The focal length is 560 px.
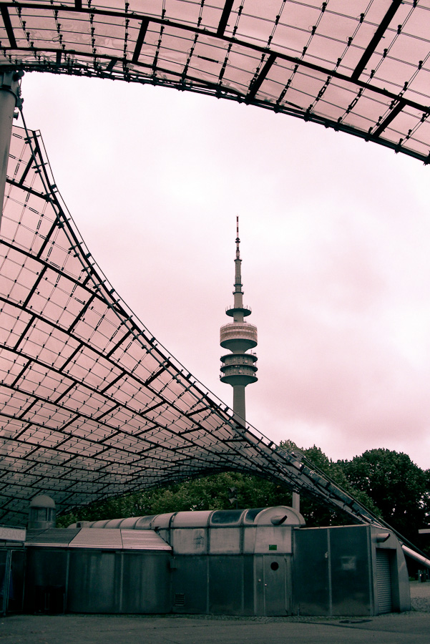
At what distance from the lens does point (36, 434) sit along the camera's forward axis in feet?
151

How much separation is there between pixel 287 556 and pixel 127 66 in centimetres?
2826

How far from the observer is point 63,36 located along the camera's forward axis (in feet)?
67.0

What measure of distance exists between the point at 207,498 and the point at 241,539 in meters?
45.8

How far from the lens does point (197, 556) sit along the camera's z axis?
36750 mm

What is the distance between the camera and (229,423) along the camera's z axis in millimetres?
36562

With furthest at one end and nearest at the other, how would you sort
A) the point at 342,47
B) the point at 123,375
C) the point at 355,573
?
the point at 123,375, the point at 355,573, the point at 342,47

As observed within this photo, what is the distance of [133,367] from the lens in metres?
36.6

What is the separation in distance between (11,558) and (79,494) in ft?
103

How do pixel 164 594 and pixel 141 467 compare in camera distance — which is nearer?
pixel 164 594

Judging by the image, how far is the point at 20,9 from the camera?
18891 millimetres

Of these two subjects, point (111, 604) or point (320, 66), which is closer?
point (320, 66)

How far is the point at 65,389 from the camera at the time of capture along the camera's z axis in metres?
39.5

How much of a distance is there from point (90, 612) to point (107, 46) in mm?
31694

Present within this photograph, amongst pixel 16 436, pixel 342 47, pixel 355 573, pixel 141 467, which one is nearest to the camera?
pixel 342 47

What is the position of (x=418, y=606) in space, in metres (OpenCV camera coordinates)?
(13.27, 18.51, 36.56)

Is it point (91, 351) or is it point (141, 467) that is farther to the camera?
point (141, 467)

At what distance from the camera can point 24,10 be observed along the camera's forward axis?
18969 mm

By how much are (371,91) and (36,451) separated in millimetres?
40988

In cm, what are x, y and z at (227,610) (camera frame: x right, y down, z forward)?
(78, 1759, 3422)

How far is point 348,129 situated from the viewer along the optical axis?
22.0m

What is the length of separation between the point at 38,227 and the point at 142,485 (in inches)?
1600

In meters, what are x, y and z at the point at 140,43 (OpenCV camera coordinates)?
(-2.71, -10.16, 20.48)
